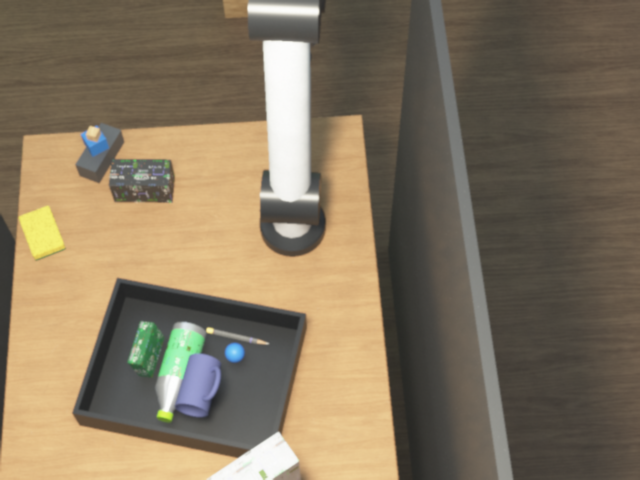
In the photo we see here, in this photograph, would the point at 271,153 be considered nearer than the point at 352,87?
Yes

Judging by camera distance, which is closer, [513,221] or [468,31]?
[513,221]

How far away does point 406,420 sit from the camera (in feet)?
9.684

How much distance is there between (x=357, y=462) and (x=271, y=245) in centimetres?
50.2

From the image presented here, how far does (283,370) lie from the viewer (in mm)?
2273

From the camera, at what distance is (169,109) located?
11.284 ft

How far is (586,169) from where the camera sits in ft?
10.897

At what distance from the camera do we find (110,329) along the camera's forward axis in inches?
89.93

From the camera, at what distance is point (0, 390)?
2.769 meters

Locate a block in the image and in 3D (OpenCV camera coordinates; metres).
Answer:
(102, 159), at (-0.482, -0.178, 2.463)

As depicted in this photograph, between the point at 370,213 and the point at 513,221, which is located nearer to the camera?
the point at 370,213

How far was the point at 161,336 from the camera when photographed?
7.508 ft

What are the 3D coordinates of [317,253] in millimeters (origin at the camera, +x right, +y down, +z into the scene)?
(-5, 29, 2403)

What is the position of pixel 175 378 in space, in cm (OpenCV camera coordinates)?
(-28.5, 27.3, 219.4)

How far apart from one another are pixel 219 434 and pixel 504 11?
1965 millimetres

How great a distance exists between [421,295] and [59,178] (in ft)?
2.790

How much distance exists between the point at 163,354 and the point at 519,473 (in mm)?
1094

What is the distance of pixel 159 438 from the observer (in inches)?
85.99
